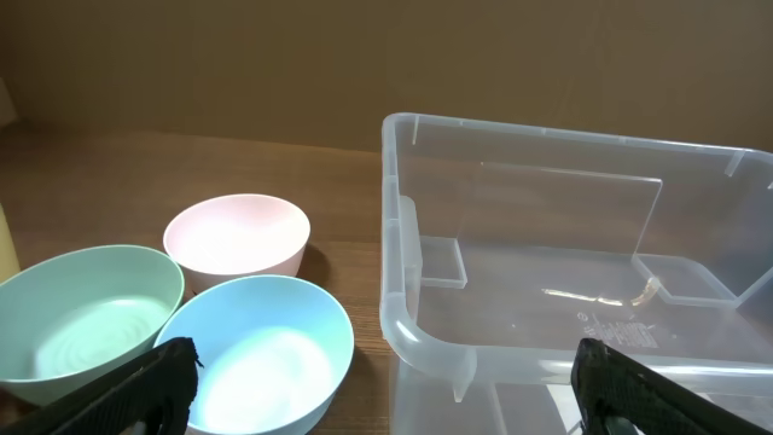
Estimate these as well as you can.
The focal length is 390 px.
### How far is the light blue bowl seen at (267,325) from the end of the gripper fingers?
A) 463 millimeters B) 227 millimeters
B

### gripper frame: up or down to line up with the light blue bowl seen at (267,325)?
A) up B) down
B

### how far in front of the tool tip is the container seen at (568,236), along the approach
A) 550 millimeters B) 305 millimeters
B

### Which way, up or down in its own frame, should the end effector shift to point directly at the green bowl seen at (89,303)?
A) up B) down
B

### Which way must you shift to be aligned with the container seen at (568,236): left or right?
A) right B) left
A

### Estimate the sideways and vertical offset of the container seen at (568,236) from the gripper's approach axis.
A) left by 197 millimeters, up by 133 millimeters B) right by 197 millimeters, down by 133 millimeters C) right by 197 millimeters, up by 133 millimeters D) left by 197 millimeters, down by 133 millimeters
B

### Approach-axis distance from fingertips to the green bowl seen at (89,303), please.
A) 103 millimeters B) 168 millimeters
B

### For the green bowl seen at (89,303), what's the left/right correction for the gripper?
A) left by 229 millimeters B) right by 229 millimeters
A

